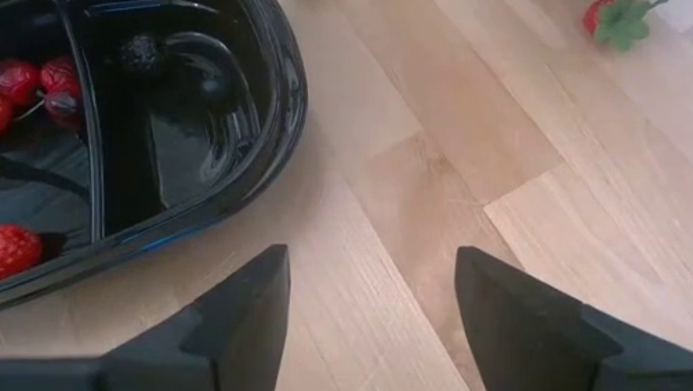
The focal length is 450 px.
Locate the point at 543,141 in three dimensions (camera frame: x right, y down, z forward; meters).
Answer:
(0.095, -0.026, 0.218)

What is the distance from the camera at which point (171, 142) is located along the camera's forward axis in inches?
8.89

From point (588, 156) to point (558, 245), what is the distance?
48mm

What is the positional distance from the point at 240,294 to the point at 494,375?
0.165 ft

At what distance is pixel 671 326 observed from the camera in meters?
0.183

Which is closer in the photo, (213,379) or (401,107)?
(213,379)

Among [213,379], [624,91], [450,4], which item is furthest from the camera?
[450,4]

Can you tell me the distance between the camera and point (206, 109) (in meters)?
0.230

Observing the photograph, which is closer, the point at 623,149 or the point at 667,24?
the point at 623,149

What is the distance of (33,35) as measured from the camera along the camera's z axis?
0.743 ft

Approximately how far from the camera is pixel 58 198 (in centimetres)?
22.2

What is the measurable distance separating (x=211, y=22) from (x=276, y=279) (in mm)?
189

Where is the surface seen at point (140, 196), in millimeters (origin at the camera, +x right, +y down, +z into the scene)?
(-97, 1, 208)

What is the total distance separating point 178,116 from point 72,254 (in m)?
0.095

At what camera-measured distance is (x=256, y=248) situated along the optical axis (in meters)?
0.207

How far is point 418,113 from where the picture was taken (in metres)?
0.228

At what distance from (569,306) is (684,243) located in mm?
164

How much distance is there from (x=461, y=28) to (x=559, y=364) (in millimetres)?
218

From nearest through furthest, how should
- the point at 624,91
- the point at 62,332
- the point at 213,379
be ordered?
the point at 213,379 < the point at 62,332 < the point at 624,91

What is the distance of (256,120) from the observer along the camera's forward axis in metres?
0.222

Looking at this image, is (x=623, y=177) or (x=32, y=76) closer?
(x=623, y=177)

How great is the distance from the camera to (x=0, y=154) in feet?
0.758

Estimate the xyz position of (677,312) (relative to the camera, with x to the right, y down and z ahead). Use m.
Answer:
(0.135, 0.048, 0.185)
